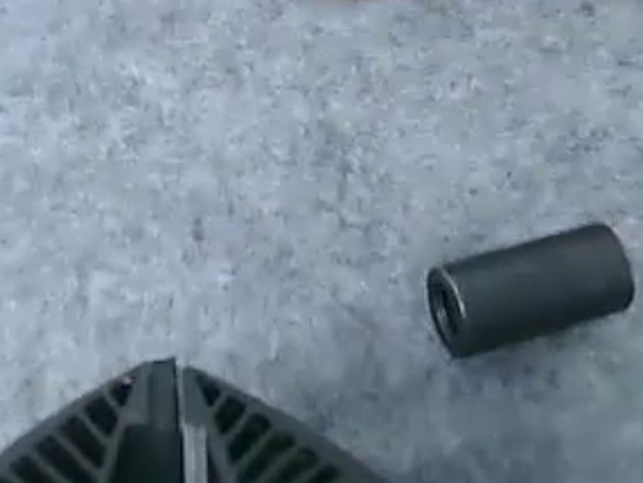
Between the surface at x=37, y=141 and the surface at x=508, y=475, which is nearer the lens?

the surface at x=508, y=475

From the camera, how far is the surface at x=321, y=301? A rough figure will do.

8 in

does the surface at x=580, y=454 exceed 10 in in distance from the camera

no

